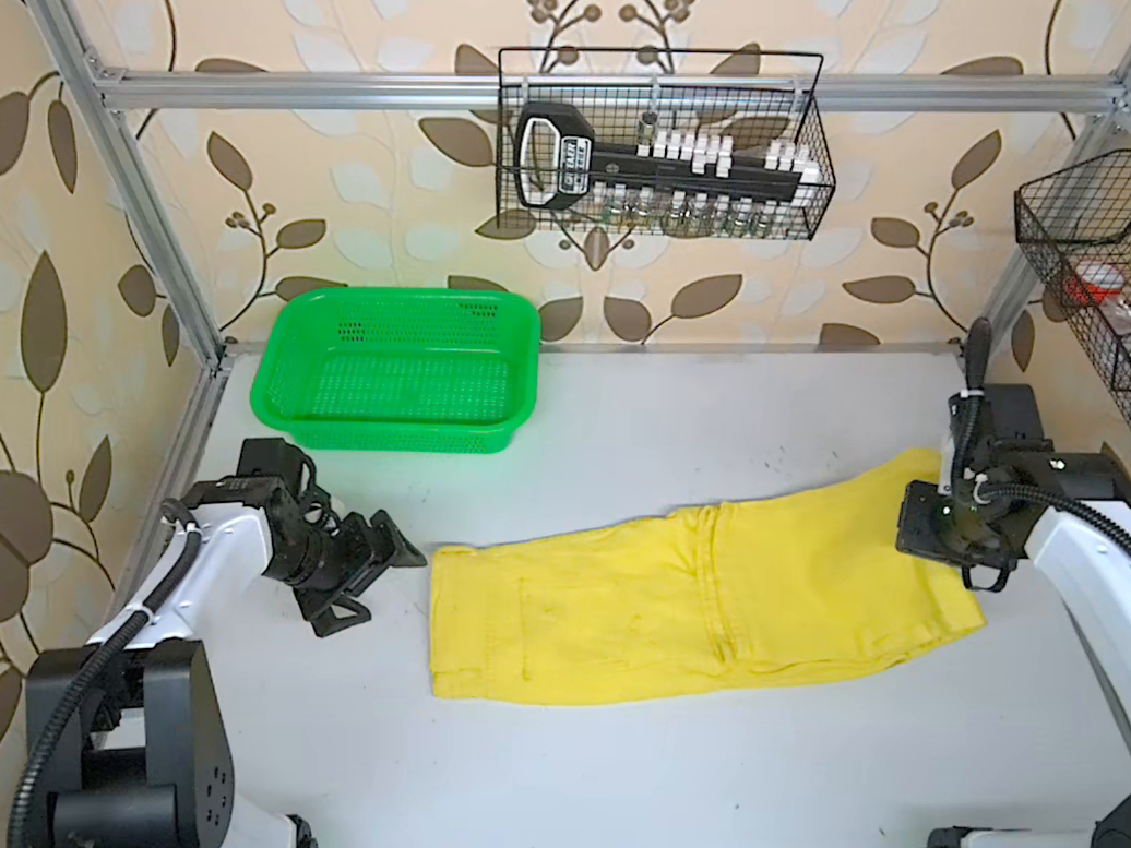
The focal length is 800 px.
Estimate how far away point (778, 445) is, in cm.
111.4
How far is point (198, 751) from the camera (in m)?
0.446
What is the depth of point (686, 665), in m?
0.905
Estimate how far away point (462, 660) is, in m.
0.905
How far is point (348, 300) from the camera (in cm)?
117.8
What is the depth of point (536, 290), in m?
1.184
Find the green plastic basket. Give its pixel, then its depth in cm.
(346, 368), 120.5 cm
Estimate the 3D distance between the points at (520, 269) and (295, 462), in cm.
50.2
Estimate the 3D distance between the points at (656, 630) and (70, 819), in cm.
62.7
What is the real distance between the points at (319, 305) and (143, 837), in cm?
83.4
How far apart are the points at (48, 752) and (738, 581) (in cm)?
75.1
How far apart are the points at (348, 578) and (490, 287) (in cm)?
55.0
